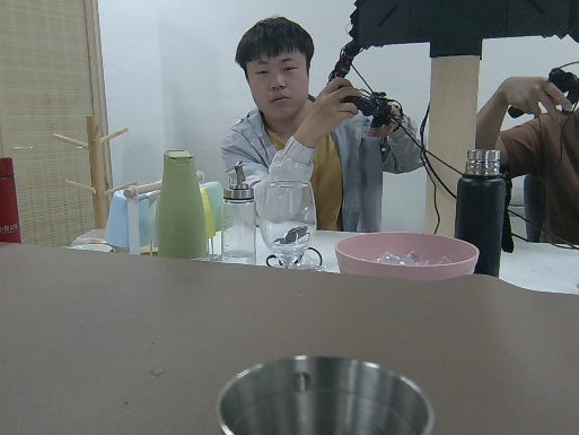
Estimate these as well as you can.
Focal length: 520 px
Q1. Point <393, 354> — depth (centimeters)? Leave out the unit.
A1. 39.9

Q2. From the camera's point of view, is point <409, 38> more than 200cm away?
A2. No

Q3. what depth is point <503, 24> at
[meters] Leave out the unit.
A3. 1.040

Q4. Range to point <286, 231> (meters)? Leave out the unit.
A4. 0.698

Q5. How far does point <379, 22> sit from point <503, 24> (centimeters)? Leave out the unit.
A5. 24.3

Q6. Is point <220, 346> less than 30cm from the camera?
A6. No

